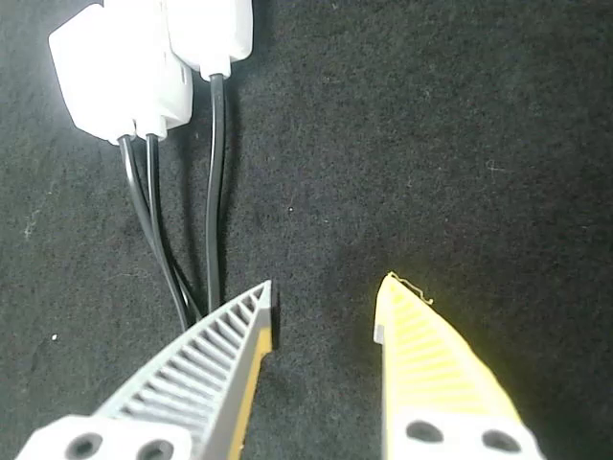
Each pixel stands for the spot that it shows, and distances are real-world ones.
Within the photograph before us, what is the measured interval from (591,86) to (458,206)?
53 millimetres

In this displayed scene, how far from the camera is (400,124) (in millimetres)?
151

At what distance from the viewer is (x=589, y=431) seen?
0.119 m

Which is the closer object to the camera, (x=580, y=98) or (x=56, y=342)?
(x=580, y=98)

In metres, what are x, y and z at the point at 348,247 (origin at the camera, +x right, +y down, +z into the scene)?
(0.018, 0.008, 0.150)

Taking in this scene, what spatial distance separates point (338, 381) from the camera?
0.144m

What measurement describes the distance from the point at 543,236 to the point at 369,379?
69mm

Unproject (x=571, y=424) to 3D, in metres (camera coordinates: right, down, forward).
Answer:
(0.076, 0.055, 0.121)

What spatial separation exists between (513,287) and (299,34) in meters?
0.119

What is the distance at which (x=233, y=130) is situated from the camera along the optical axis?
6.83 inches

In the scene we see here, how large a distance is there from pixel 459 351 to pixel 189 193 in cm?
12.1

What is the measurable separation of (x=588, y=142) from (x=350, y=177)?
0.073 meters

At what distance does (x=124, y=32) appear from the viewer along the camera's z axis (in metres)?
0.160

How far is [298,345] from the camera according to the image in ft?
0.495

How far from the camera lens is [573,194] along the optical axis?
0.427 ft

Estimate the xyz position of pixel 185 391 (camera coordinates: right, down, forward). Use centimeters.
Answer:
(-2.2, 3.3, 8.8)

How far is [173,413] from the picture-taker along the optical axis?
83 mm

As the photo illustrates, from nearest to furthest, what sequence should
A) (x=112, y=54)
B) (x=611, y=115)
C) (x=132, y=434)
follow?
(x=132, y=434), (x=611, y=115), (x=112, y=54)

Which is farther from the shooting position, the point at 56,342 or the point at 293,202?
the point at 56,342

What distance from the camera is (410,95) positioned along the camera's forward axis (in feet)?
0.497

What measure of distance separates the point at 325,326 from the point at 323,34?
0.108 m

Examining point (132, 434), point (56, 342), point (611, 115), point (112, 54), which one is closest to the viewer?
point (132, 434)

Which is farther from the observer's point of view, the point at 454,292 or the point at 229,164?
the point at 229,164
